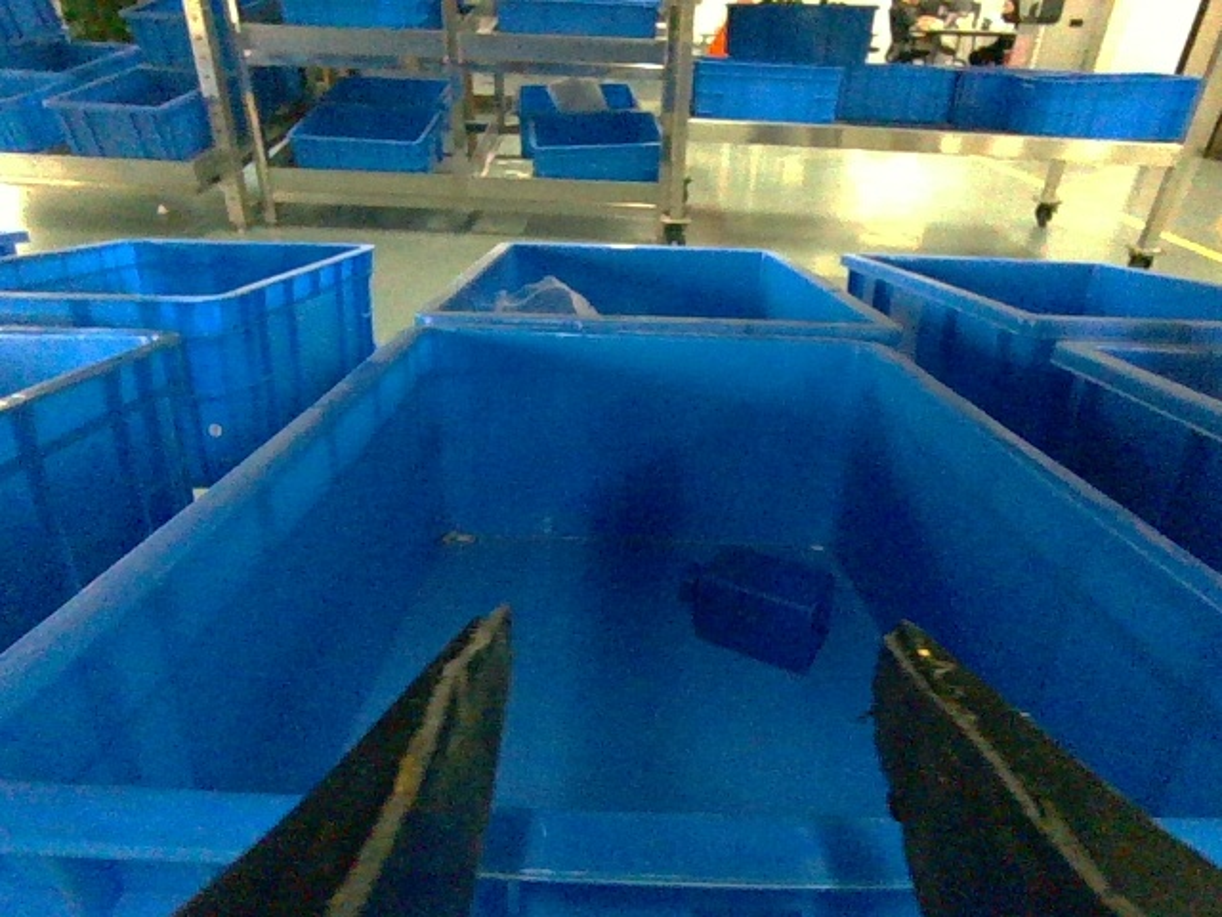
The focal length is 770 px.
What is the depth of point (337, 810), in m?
0.066
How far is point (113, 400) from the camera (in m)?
0.420
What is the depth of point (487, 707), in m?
0.092
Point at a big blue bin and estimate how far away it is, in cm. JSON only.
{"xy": [715, 291], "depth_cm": 97.5}
